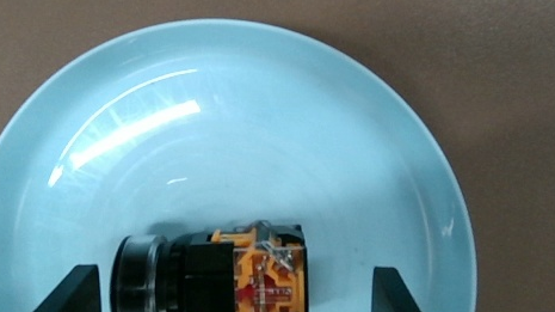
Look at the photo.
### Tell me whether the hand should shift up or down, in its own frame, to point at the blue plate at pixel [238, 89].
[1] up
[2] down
1

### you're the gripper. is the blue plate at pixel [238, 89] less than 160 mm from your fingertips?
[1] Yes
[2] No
1

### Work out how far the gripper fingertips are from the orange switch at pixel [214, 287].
1.4 cm.

